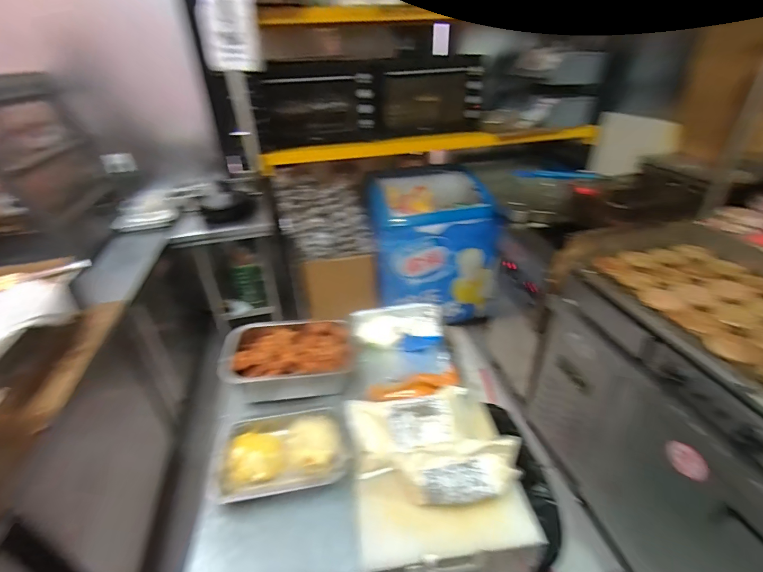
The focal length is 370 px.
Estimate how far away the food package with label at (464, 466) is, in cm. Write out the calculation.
Edges: (394, 466), (521, 444)
Real size ≈ 24.6 cm
Size in the image = sqrt((521 - 394)^2 + (466 - 444)^2) = 129 px
Distance = focal length * real size / size in the image = 370 * 24.6 / 129 = 70.6 cm
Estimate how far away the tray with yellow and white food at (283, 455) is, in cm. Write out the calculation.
Edges: (217, 464), (348, 442)
Real size ≈ 28.0 cm
Size in the image = sqrt((348 - 217)^2 + (464 - 442)^2) = 133 px
Distance = focal length * real size / size in the image = 370 * 28.0 / 133 = 77.9 cm
